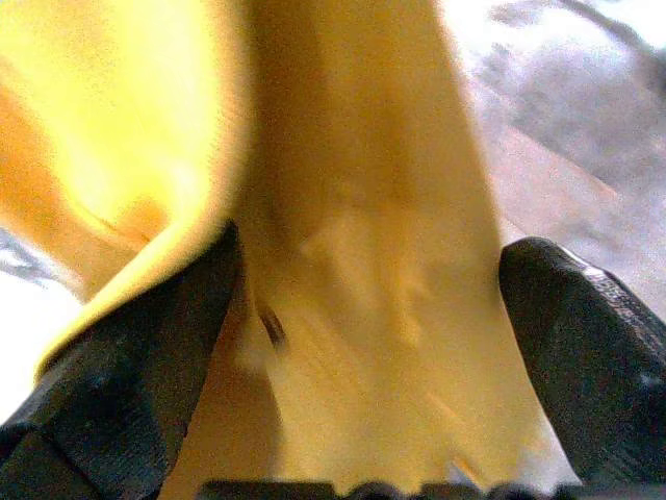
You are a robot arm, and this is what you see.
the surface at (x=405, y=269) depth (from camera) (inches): 4
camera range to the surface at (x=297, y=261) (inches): 4
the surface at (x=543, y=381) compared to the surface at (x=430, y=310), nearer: surface at (x=543, y=381)
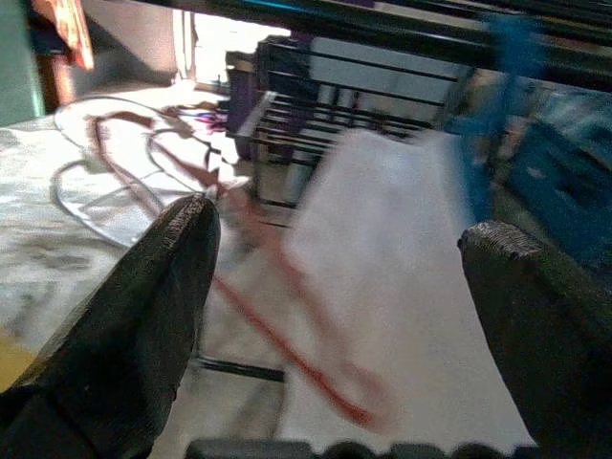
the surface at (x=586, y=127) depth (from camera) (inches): 34
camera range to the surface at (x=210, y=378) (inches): 36
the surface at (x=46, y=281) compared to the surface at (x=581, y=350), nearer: surface at (x=581, y=350)
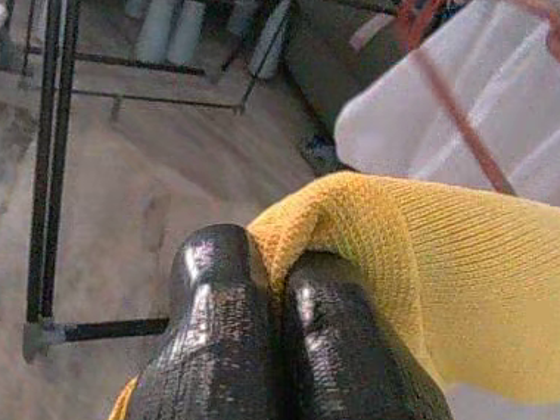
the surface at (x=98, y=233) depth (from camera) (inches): 41
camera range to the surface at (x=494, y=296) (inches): 4
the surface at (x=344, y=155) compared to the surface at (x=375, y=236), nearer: surface at (x=375, y=236)
